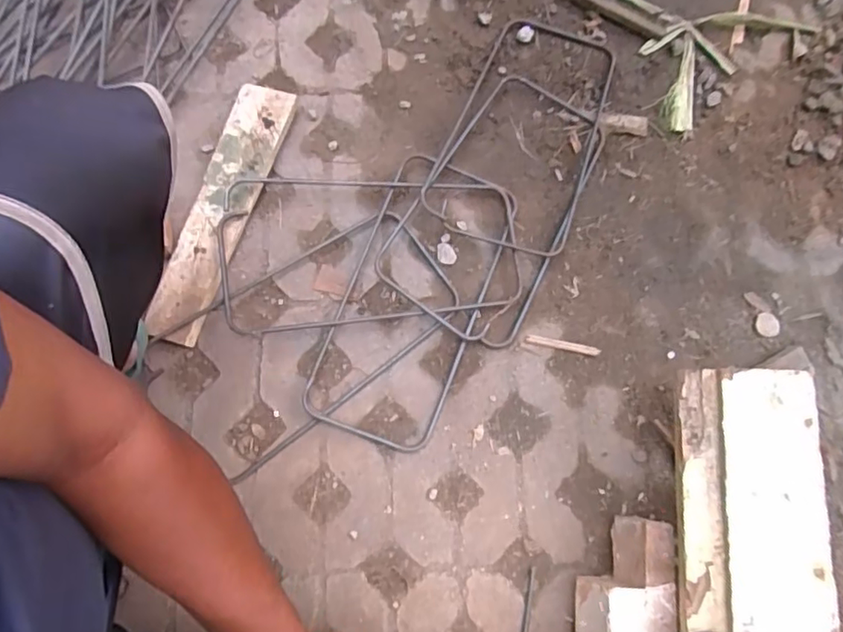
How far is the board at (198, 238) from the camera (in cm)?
70.4
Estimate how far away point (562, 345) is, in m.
0.675
